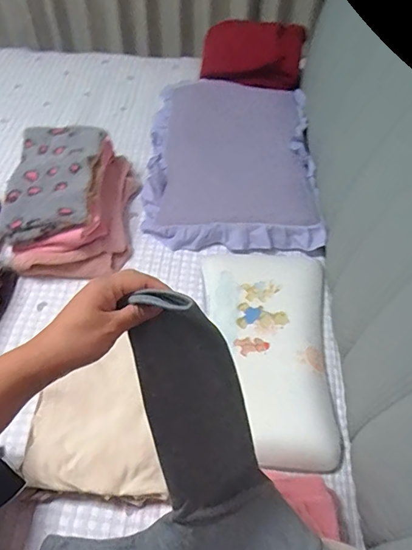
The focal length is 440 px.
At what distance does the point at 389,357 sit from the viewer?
68.8 cm

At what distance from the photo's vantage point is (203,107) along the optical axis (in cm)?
144.2

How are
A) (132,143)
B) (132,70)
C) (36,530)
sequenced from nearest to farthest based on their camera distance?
1. (36,530)
2. (132,143)
3. (132,70)

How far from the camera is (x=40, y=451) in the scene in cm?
74.9

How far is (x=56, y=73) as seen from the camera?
64.36 inches

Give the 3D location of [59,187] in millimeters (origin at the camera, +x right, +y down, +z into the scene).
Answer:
(-337, -200, 1014)

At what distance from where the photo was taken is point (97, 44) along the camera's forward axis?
2.282 meters

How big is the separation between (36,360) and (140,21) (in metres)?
2.224

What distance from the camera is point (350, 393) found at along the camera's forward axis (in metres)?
0.801

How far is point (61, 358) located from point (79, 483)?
17.69 inches

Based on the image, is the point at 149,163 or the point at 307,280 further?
the point at 149,163

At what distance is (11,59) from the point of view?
1.681 metres

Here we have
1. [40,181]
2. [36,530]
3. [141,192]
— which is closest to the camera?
[36,530]

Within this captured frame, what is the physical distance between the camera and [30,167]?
1.112 meters

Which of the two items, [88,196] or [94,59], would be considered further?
[94,59]

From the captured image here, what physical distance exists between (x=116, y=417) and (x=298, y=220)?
63.1cm

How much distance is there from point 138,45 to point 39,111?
999 millimetres

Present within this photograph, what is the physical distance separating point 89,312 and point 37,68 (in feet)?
5.190

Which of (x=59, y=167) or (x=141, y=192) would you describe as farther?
(x=141, y=192)

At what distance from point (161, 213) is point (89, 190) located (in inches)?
8.42

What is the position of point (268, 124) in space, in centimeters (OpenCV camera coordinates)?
(19.3, -46.7, 137.0)

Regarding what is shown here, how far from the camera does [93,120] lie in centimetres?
151.3

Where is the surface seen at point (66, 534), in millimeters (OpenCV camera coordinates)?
(-227, 422, 719)
